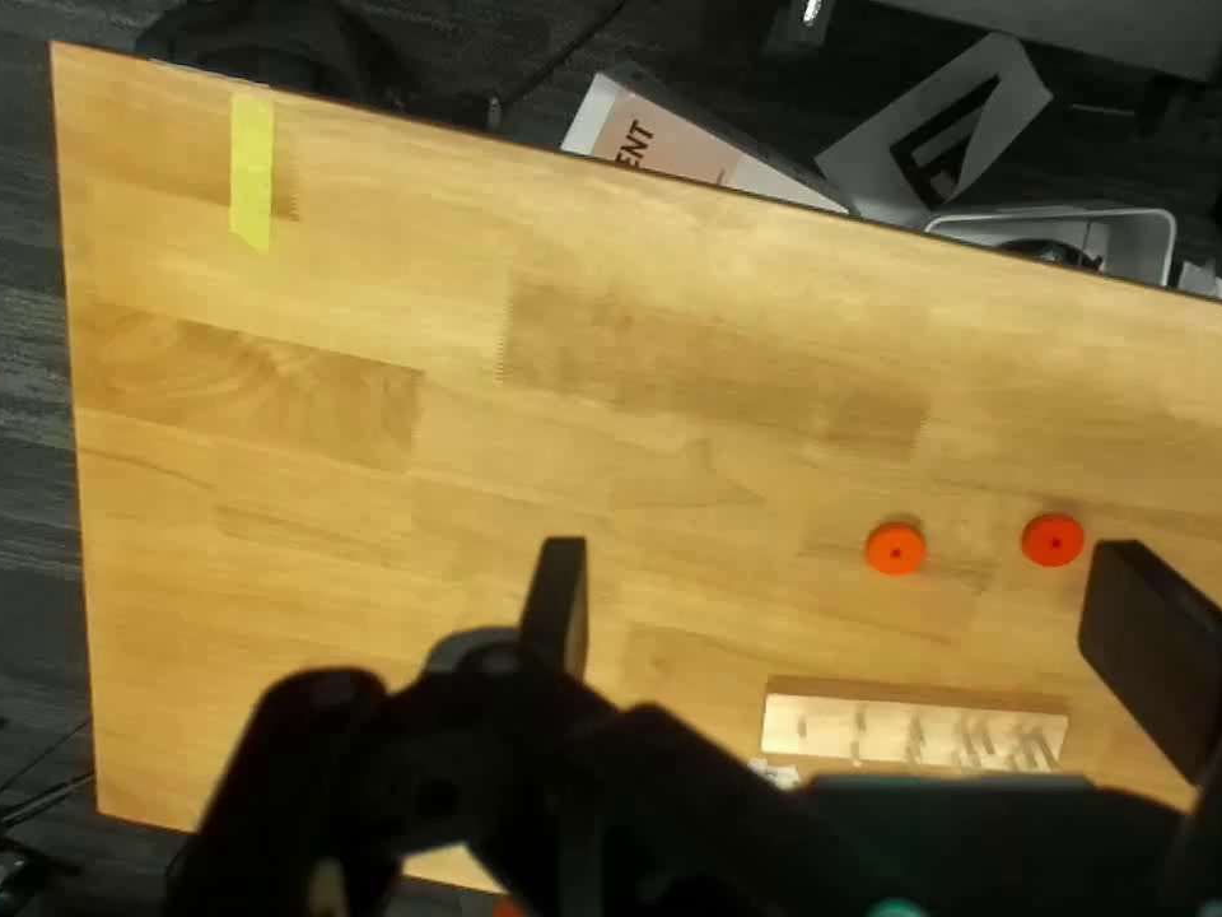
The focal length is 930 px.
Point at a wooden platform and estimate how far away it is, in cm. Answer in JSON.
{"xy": [847, 726], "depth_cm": 68.8}
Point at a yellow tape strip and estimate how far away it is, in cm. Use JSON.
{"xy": [251, 172], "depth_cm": 55.8}
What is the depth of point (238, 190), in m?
0.563
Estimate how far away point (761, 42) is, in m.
1.201
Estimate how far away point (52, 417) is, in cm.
151.6
